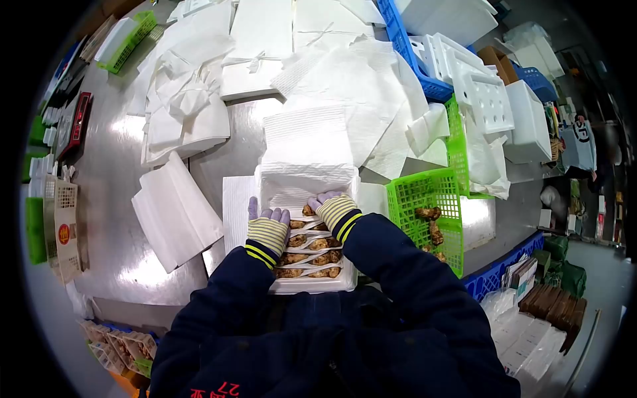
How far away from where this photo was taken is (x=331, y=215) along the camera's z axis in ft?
1.355

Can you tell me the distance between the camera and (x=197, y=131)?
0.413 m

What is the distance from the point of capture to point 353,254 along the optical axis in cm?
37.2

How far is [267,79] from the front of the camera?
17.35 inches

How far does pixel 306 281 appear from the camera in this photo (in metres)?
0.480

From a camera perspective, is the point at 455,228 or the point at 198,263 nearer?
the point at 198,263

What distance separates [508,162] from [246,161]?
1.094 metres

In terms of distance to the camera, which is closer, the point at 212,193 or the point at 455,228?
the point at 212,193

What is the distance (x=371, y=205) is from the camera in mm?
555

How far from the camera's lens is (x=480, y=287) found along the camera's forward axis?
4.593 ft

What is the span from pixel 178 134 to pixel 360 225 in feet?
1.622

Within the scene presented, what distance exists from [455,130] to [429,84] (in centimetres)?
17.1

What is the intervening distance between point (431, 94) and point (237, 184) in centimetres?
67.8

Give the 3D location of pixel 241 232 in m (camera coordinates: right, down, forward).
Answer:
(-0.235, 0.052, 0.498)

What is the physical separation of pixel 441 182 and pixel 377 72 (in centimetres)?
39.4

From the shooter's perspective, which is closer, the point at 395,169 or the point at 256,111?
the point at 256,111

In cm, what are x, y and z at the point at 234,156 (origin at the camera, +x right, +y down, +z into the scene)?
(-25.3, -14.7, 48.2)

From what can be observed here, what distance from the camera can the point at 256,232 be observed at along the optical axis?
15.49 inches

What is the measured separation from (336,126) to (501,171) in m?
0.566

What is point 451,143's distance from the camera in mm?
552

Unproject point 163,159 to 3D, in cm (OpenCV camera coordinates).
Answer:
(-49.3, -15.5, 43.5)
